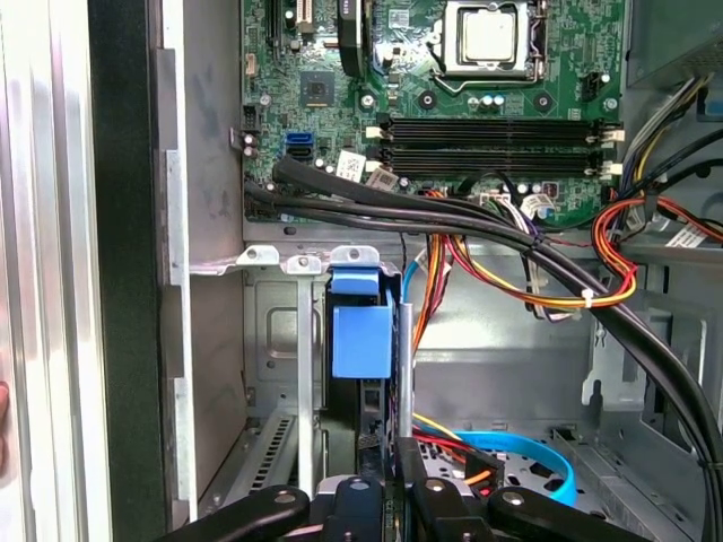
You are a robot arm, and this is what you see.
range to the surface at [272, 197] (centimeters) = 25.0
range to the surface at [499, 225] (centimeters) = 23.5
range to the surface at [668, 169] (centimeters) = 30.1
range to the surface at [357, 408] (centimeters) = 16.7
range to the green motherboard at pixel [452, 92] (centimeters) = 28.6
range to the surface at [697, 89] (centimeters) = 27.4
